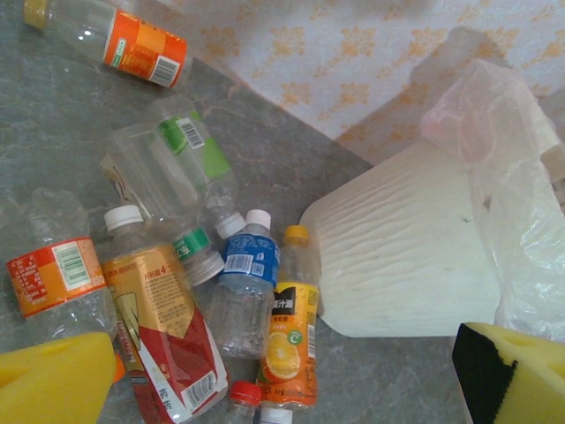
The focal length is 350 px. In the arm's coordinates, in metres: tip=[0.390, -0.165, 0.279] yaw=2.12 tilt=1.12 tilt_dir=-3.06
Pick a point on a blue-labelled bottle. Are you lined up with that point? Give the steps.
Blue-labelled bottle: pixel (247, 279)
Spot straight below the gripper: (52, 374)
Error right in the image ≈ 0.139 m
Error up in the image ≈ 0.090 m
Image right, in the arm's axes = (cos(yaw), sin(yaw)) = (cos(2.12), sin(2.12)) = (-0.522, 0.853)
Image up, in the arm's axes = (-sin(yaw), cos(yaw)) = (-0.853, -0.522)
Move = error right × image right + error up × image up = 0.139 × (-0.522, 0.853) + 0.090 × (-0.853, -0.522) = (-0.149, 0.072) m
Target = tip + move = (0.390, -0.165) + (-0.149, 0.072) = (0.241, -0.093) m
Distance to move = √((-0.149)² + 0.072²) = 0.165 m
Lined up (within 0.02 m)? 0.165 ≥ 0.02, so no
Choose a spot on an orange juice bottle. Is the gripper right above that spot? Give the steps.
Orange juice bottle: pixel (290, 340)
Spot straight below the gripper: (52, 374)
Error right in the image ≈ 0.200 m
Error up in the image ≈ 0.037 m
Image right, in the arm's axes = (cos(yaw), sin(yaw)) = (cos(2.12), sin(2.12)) = (-0.522, 0.853)
Image up, in the arm's axes = (-sin(yaw), cos(yaw)) = (-0.853, -0.522)
Move = error right × image right + error up × image up = 0.200 × (-0.522, 0.853) + 0.037 × (-0.853, -0.522) = (-0.136, 0.151) m
Target = tip + move = (0.390, -0.165) + (-0.136, 0.151) = (0.254, -0.014) m
Distance to move = √((-0.136)² + 0.151²) = 0.203 m
Lined up (within 0.02 m)? 0.203 ≥ 0.02, so no
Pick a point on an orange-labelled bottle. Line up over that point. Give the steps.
Orange-labelled bottle: pixel (141, 49)
Spot straight below the gripper: (52, 374)
Error right in the image ≈ -0.012 m (as if seen from straight overhead; perspective puts the point's pixel right of the landing spot)
Error up in the image ≈ 0.308 m
Image right, in the arm's axes = (cos(yaw), sin(yaw)) = (cos(2.12), sin(2.12)) = (-0.522, 0.853)
Image up, in the arm's axes = (-sin(yaw), cos(yaw)) = (-0.853, -0.522)
Move = error right × image right + error up × image up = -0.012 × (-0.522, 0.853) + 0.308 × (-0.853, -0.522) = (-0.256, -0.171) m
Target = tip + move = (0.390, -0.165) + (-0.256, -0.171) = (0.134, -0.336) m
Distance to move = √((-0.256)² + (-0.171)²) = 0.308 m
Lined up already (within 0.02 m)? 0.308 ≥ 0.02, so no
